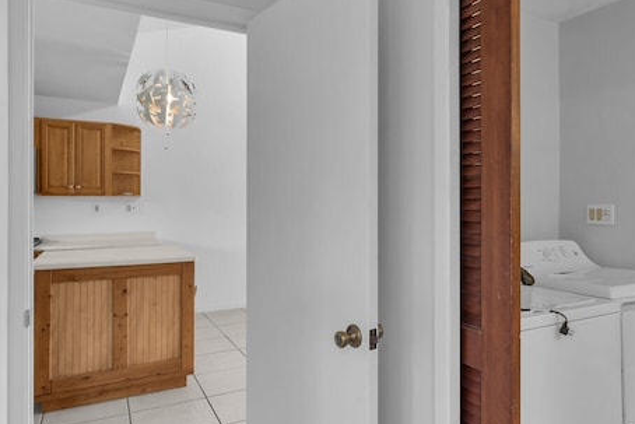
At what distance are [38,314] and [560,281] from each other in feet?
10.4

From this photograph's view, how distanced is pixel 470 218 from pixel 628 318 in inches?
38.2

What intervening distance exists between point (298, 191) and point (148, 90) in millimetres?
2736

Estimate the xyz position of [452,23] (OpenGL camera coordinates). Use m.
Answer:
(0.37, 0.52, -1.20)

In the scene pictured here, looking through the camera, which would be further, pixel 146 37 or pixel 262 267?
pixel 146 37

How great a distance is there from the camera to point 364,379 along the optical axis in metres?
1.28

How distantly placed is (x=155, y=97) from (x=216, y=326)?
265 centimetres

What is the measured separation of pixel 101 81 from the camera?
440 centimetres

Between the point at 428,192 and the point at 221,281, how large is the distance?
5.06 meters

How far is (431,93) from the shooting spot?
1.27 m

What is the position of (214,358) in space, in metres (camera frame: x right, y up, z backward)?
(-0.90, -1.31, -4.18)

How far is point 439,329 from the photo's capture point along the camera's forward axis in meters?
1.24

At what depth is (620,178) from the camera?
2320 millimetres

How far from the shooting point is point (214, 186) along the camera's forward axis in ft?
19.7

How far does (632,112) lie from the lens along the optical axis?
2.28 m

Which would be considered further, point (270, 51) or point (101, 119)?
point (101, 119)

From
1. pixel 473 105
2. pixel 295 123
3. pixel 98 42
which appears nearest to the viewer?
pixel 473 105

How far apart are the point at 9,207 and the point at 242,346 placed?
3.14m

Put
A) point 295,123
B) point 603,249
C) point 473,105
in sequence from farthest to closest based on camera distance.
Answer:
point 603,249
point 295,123
point 473,105

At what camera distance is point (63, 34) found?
3150 mm

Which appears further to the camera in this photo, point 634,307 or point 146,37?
point 146,37

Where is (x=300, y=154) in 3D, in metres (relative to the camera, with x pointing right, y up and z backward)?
(-0.05, 0.20, -1.56)

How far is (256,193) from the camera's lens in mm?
1854
